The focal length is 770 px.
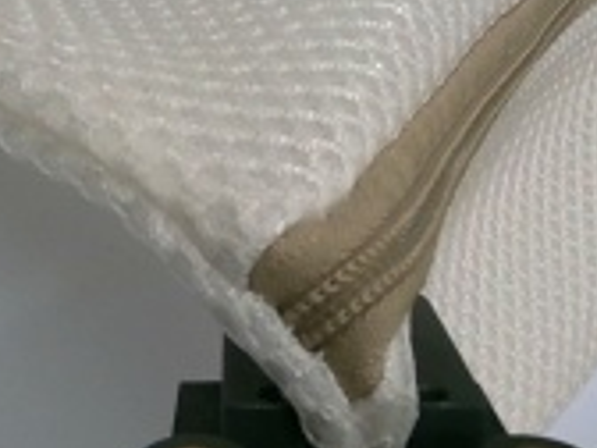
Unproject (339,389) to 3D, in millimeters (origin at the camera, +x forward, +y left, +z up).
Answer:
(79, -4, -17)

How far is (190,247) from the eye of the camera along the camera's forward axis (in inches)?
3.20

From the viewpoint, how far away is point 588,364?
16.0cm

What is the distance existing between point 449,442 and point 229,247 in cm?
2.9

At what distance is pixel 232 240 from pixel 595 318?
0.354 feet

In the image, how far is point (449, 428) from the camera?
0.241 feet

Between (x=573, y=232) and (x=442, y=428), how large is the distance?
109 millimetres

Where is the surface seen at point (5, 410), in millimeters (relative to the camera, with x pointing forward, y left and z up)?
(114, 45, -29)

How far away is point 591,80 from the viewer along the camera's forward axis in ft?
0.638

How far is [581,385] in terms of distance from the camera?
160 millimetres

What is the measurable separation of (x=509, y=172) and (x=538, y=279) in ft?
0.085

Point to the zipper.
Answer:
(413,211)

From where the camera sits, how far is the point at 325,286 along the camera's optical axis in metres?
0.083

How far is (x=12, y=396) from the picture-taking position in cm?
11.6

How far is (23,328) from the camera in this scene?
0.124 metres
